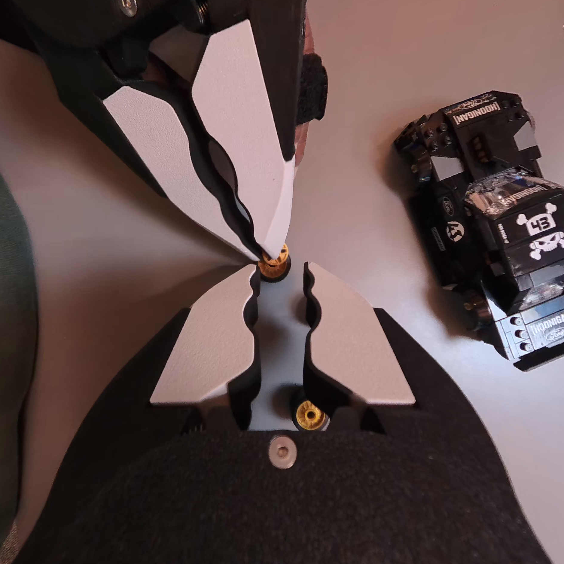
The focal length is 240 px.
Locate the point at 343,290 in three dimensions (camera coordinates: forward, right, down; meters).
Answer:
(0.104, 0.027, 0.004)

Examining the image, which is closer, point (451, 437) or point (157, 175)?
point (451, 437)

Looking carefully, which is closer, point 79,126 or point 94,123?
point 94,123

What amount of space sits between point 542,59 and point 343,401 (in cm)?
27.9

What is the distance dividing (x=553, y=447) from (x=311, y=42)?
0.296 m

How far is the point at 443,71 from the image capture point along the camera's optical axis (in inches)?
6.73

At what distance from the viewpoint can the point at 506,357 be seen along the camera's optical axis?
141mm

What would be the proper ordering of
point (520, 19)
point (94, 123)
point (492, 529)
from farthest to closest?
point (520, 19) > point (94, 123) > point (492, 529)

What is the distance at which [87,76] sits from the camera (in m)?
0.088

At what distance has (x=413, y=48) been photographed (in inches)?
6.72

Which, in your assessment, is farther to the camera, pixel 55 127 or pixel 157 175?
pixel 55 127

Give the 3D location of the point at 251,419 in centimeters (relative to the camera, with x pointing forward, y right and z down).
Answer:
(16.0, -2.0, 9.1)

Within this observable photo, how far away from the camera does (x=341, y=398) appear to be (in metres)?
0.066

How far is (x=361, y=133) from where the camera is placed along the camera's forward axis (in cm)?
16.8

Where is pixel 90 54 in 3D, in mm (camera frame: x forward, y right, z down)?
(83, -65, -78)

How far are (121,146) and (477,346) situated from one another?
23.6 centimetres

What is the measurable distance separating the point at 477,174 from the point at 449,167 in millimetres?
15

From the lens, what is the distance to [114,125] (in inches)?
3.84

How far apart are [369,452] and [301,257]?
12.6cm

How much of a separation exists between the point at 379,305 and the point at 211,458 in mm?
144

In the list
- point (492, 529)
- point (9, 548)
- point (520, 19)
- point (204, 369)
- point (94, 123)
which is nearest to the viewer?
point (492, 529)

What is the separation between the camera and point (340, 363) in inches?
2.86

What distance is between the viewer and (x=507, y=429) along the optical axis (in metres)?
0.166
